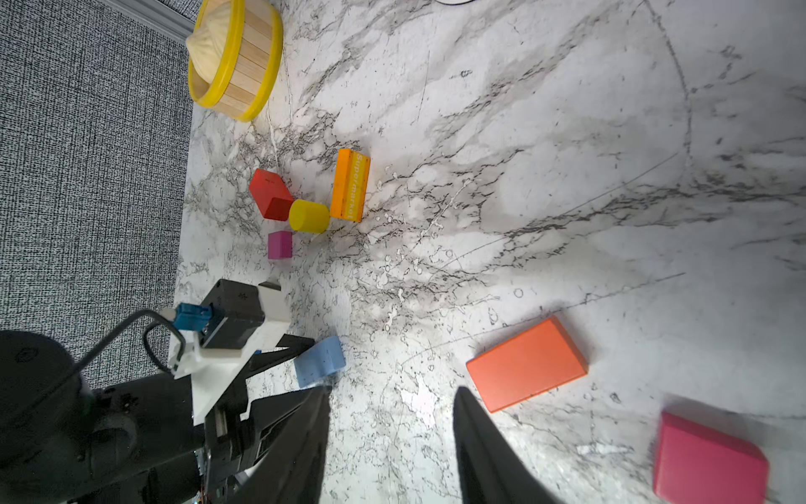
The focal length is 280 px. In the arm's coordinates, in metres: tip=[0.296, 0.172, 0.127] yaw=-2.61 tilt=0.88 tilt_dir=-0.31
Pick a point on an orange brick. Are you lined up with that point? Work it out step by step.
Orange brick: pixel (525, 364)
Where the gripper would land if it went straight down: (491, 351)
Gap right in the image ≈ 0.018 m
Gap up in the image ≈ -0.005 m
Image right, in the arm's axes = (cos(yaw), sin(yaw)) = (cos(-2.61), sin(-2.61)) = (-0.862, -0.507)
Image up, in the arm's axes = (-sin(yaw), cos(yaw)) = (0.507, -0.862)
Move = gap right × image right + gap up × image up = 0.018 × (-0.862, -0.507) + (-0.005) × (0.507, -0.862) = (-0.018, -0.005) m
Goal = tip + move = (0.296, 0.172) + (-0.018, -0.005) = (0.278, 0.167) m
Distance to move = √((-0.018)² + (-0.005)²) = 0.019 m
Lined up (within 0.02 m)? 0.019 < 0.02, so yes
